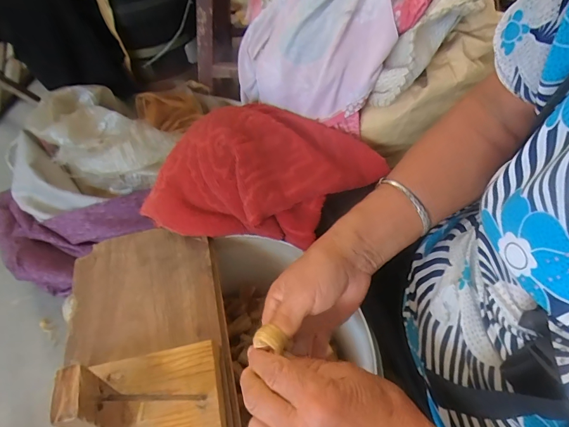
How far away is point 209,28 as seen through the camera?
78.2 cm

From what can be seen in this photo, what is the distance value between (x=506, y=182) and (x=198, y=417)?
30.0cm

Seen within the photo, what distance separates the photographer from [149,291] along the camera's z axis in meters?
0.41

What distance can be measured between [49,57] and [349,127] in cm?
68.9

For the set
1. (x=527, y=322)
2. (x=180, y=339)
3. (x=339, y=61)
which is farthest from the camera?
(x=339, y=61)

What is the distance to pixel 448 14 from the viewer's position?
1.189 feet

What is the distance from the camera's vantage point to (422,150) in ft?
1.12

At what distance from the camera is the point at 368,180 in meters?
0.44

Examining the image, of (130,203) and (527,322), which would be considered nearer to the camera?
(527,322)

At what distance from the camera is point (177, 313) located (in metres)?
0.39

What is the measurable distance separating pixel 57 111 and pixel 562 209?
77.7 cm

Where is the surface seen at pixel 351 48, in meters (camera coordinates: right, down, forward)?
(0.074, -0.182, 0.409)

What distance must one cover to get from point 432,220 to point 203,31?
0.66 metres

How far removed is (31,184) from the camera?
706mm

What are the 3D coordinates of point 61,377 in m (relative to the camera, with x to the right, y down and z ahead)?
(-0.146, 0.107, 0.242)

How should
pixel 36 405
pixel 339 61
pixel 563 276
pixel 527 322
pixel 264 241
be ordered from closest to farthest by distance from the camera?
pixel 563 276 → pixel 527 322 → pixel 339 61 → pixel 264 241 → pixel 36 405

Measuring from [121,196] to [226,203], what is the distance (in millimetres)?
370

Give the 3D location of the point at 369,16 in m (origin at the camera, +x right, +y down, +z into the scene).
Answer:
(0.092, -0.215, 0.404)

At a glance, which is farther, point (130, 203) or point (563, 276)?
point (130, 203)

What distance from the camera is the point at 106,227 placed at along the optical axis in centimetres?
69.4

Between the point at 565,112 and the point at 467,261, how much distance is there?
138 mm

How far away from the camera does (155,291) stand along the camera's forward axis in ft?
1.34

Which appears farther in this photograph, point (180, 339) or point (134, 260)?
point (134, 260)
